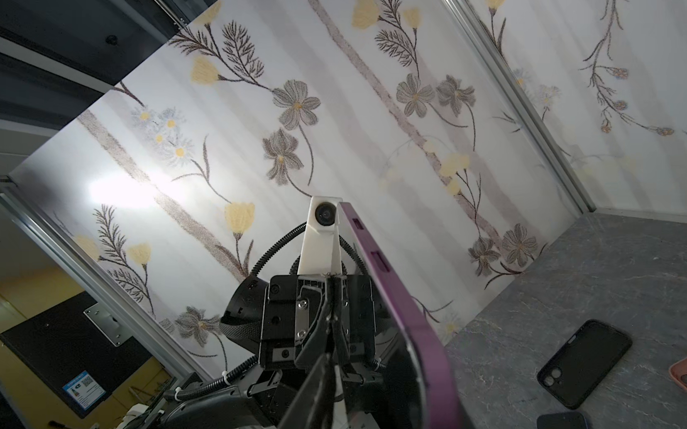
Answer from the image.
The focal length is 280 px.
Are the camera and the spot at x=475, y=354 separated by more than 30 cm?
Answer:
yes
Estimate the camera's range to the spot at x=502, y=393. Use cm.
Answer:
50.2 cm
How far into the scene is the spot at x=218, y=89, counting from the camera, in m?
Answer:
0.677 m
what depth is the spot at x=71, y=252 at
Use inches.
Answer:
27.5 in
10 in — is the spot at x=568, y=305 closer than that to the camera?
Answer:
no
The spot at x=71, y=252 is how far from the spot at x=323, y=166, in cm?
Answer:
58.2 cm
